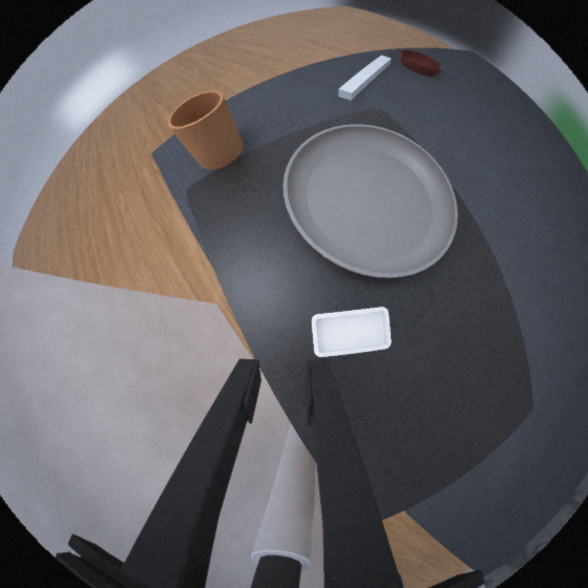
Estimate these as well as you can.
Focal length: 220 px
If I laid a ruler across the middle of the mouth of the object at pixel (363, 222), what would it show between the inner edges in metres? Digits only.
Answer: 0.174
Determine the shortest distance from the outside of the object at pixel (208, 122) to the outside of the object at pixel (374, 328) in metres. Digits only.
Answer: 0.205
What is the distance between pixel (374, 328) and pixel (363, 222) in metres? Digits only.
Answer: 0.103
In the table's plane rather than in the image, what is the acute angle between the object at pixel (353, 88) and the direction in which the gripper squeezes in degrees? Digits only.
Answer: 58
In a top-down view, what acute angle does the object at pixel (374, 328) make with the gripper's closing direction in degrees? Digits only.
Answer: 5
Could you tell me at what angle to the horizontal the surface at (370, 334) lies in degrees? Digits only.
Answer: 0
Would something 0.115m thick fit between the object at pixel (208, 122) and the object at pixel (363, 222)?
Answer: No.
